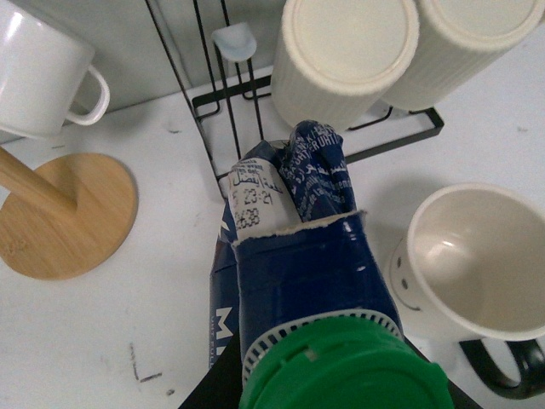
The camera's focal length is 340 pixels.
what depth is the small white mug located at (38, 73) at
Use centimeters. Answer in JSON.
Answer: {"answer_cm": 19.9}
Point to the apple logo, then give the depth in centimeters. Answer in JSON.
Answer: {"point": null, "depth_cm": null}
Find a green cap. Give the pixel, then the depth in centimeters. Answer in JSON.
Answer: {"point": [345, 369], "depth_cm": 5.1}
